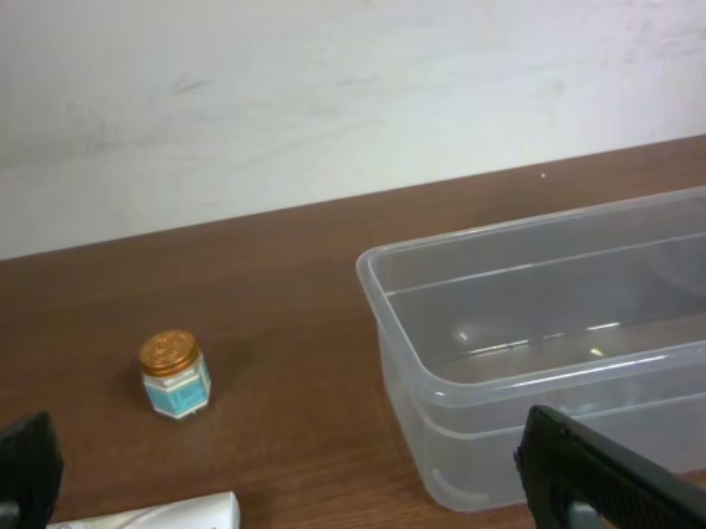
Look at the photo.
In the camera image, which side of the gripper is the jar on: left or right? left
Are the gripper's fingertips right or left of the container located at (555, 310) from this viewpoint? left
Does forward motion of 40 cm put the gripper's fingertips on the far side of the point level with the container located at (555, 310)? Write 1 for yes and 0 for no. 1
